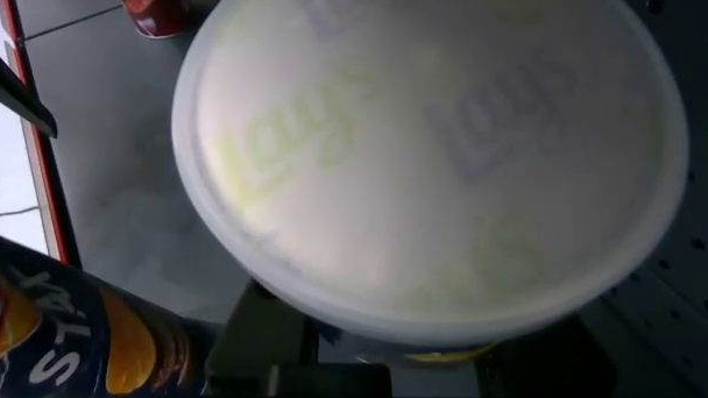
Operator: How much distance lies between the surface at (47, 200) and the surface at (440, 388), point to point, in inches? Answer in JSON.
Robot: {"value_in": 12.8}
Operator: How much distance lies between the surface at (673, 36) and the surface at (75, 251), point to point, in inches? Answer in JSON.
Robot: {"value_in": 14.4}
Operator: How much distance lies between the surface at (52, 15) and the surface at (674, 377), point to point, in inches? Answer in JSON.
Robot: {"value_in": 25.8}
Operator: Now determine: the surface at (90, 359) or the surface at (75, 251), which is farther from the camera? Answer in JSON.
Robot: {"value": "surface at (75, 251)"}
